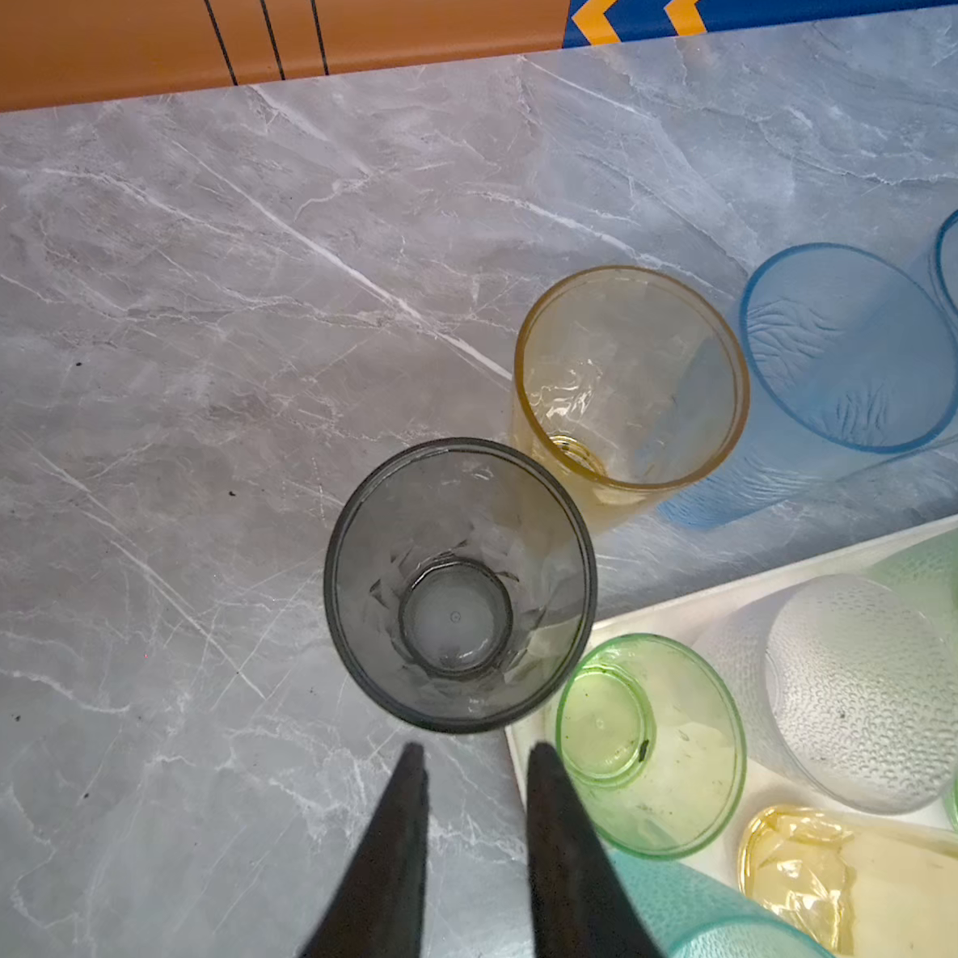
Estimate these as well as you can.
**which way should the gripper go, right or left, to line up with the tray @ [679, 618]?**
right

**Quick one: left or right to line the gripper up with the dimpled teal tumbler @ [701, 922]?**
right

**Suppose the gripper extends 4 inches forward. Do the fingertips end up beyond the point level with the tray @ [679, 618]?**
no

**The tray @ [679, 618] stays where it is. Does the dimpled teal tumbler @ [701, 922] need to move up or down in the image to get there?**
up

**Does 0.52 inches of forward motion undershoot the dimpled teal tumbler @ [701, 922], in terms of where the gripper's fingertips end up?**
yes

